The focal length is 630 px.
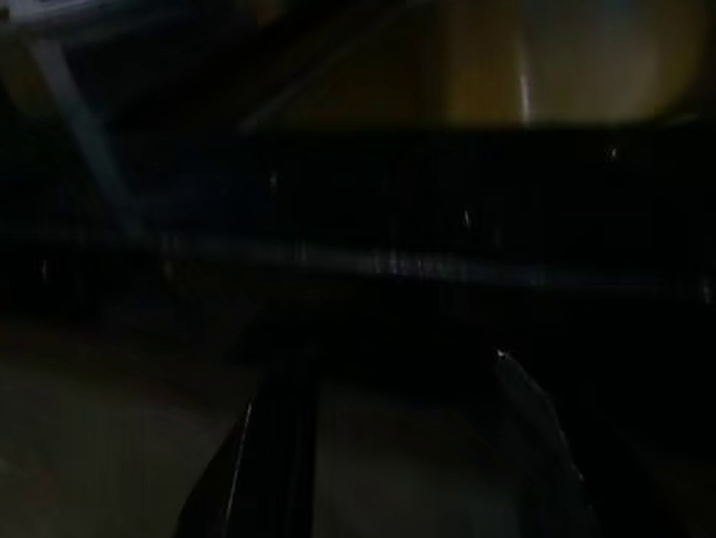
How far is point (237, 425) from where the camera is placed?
8.7 cm

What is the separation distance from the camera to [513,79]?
0.536m

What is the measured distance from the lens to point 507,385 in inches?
3.96

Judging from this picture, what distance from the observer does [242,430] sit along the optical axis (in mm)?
85

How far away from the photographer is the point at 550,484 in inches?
3.24

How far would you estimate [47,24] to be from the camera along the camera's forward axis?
24.88 inches

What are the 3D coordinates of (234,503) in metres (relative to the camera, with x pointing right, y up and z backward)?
(-0.015, -0.028, -0.074)

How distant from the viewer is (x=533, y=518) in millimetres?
85

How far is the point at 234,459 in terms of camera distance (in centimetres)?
8.0

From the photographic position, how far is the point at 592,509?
7.4 cm

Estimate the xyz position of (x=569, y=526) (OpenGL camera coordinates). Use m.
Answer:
(0.026, -0.032, -0.077)
